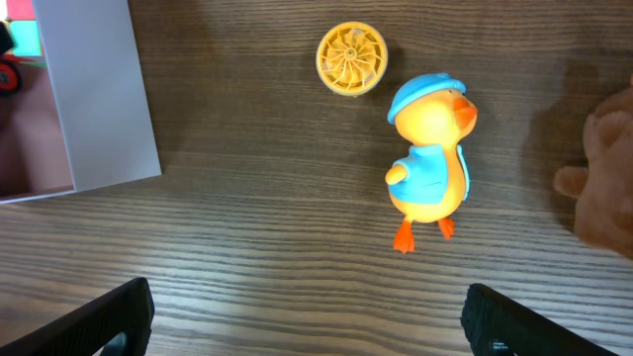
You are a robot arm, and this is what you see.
Input: If the gripper and the brown plush at x=598, y=184 were listed in the camera's left-to-right order, would the brown plush at x=598, y=184 come last?
Output: Yes
Input: To shove the brown plush at x=598, y=184 toward the middle of the image, which side of it do you press on, left or right?
Output: Right
Input: With y measured upward from the image's bottom edge, which of the duck at x=431, y=115 or the brown plush at x=598, y=184 comes first when sorting by y descending?
Output: The duck
